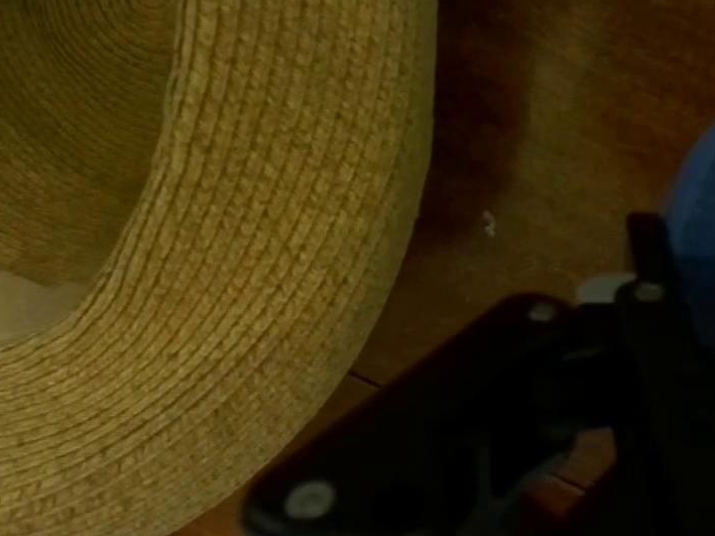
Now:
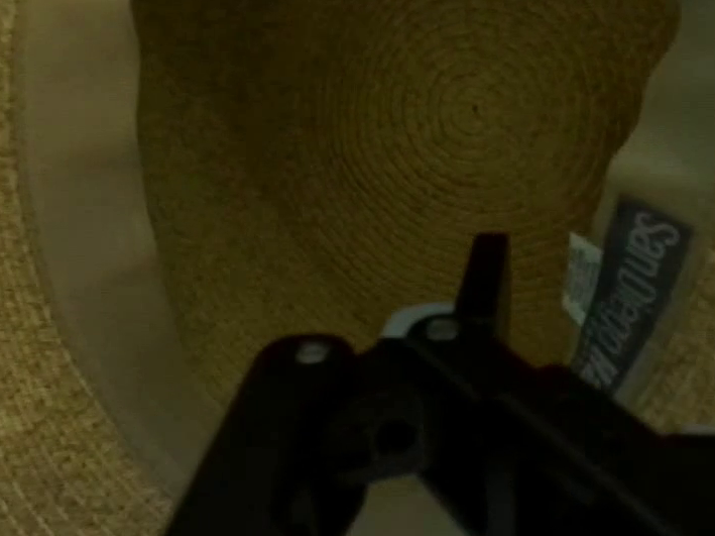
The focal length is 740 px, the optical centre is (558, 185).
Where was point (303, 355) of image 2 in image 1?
on the gripper
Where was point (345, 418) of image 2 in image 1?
on the gripper
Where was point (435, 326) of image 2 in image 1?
on the gripper
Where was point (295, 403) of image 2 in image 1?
on the gripper
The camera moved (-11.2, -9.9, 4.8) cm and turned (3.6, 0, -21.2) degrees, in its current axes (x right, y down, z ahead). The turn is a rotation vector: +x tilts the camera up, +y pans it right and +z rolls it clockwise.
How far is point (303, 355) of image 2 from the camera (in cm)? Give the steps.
Match in image 1: it moves with the camera, so can't triangulate
Estimated depth: about 10.7 cm
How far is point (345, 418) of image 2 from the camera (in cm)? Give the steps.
Match in image 1: it moves with the camera, so can't triangulate
Estimated depth: about 10.7 cm
